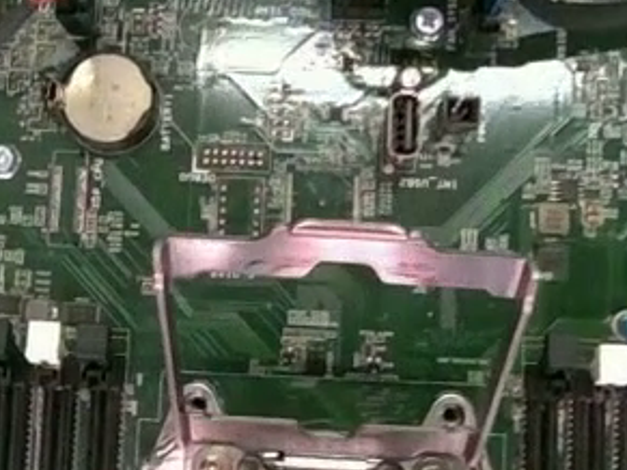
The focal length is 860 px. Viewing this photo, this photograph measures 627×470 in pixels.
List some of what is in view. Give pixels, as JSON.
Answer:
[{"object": "cover", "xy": [341, 259]}]

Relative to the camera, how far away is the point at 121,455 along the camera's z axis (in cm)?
18.2

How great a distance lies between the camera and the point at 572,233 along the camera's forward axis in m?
0.192

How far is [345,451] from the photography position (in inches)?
7.06

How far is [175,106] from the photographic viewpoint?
7.64 inches

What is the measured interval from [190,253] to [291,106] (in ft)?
0.224

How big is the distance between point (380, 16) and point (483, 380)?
85 mm

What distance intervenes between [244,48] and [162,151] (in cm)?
3.0

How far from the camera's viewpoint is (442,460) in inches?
7.14

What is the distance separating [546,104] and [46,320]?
0.399 feet

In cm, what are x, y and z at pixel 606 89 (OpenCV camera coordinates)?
(6.6, -3.3, 19.6)

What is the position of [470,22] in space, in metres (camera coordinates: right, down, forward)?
(0.034, -0.045, 0.186)

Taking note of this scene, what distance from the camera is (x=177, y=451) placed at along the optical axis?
0.181m

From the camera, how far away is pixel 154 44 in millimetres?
196

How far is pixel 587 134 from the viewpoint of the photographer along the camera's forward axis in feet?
0.639
